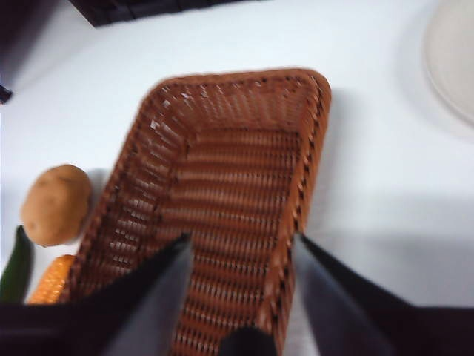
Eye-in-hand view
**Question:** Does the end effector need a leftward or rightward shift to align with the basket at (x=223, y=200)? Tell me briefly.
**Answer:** Left, I think.

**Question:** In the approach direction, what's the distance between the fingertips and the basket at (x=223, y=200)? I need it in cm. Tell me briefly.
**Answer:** Roughly 18.5 centimeters ahead of the tips.

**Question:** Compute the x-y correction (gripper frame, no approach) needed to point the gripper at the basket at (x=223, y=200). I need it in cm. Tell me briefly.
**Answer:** Move the gripper 1.9 centimeters left and 6.9 centimeters down.

